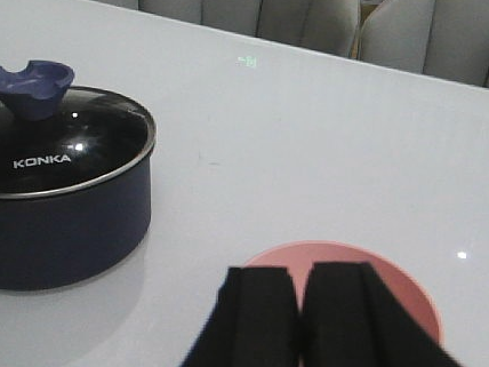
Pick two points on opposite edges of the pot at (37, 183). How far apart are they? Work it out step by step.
Physical size ≈ 17.0 cm
Edge pixels: (39, 61), (39, 288)
Size in pixels = 288 − 61 = 227 px
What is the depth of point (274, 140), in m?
0.649
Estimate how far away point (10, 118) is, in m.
0.443
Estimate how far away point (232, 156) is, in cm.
61.0
